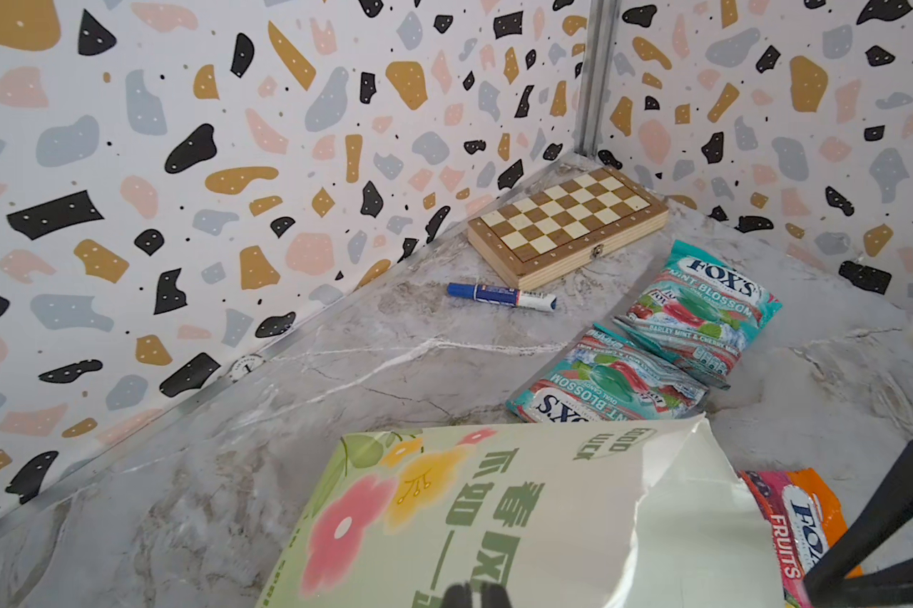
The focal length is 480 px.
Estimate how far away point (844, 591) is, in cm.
20.1
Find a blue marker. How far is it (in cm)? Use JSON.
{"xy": [479, 293], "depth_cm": 56.4}
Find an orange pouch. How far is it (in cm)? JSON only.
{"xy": [798, 504], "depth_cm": 39.6}
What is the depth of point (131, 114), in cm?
36.4
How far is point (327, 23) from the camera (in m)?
0.43
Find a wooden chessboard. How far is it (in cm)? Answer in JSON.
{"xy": [541, 236], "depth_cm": 60.0}
